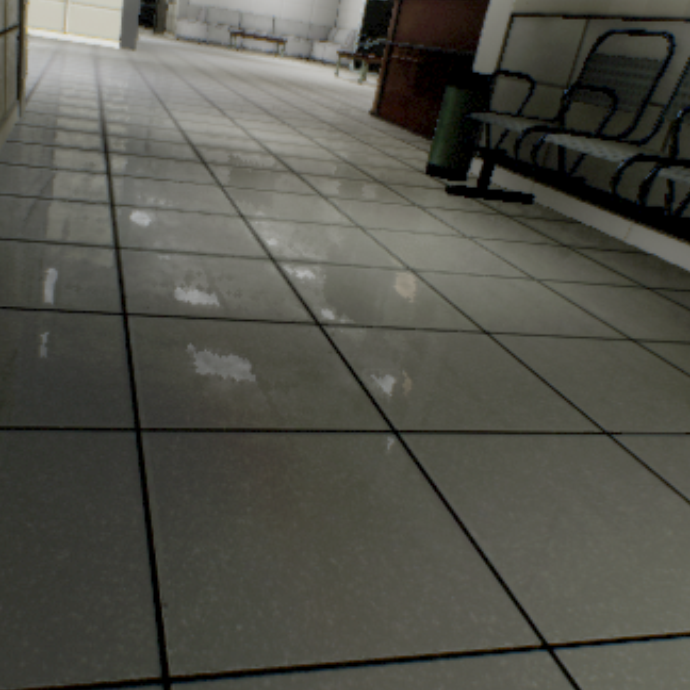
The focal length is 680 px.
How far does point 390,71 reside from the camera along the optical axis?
22.5ft

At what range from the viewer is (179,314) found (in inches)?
65.6

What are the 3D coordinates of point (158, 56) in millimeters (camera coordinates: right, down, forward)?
(-3207, -4962, 11085)

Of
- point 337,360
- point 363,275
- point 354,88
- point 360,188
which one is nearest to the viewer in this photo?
point 337,360

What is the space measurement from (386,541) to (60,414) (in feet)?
1.97

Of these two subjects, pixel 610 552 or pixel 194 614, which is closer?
pixel 194 614

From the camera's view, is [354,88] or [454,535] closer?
[454,535]

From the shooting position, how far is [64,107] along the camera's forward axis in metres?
4.31

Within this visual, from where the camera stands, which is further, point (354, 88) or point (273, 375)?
point (354, 88)

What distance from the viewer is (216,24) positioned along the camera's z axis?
64.5 ft

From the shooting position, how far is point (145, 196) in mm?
2616

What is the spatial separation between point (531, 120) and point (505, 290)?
5.46ft

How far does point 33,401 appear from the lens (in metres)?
1.19

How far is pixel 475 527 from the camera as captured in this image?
116 centimetres

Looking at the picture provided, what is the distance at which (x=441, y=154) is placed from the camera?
429cm

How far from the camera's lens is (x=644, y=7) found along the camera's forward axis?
341 cm

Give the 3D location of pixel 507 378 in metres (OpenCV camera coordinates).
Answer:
(0.38, 0.07, 1.73)

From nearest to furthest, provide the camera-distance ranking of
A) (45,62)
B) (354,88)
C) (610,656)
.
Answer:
(610,656), (45,62), (354,88)

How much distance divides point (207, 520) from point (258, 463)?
18cm

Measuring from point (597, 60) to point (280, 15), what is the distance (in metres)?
19.5

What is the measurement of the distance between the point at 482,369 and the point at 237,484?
83cm

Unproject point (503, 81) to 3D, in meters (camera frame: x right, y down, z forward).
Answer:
(1.01, -1.72, 4.51)

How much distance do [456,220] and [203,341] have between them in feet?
6.61
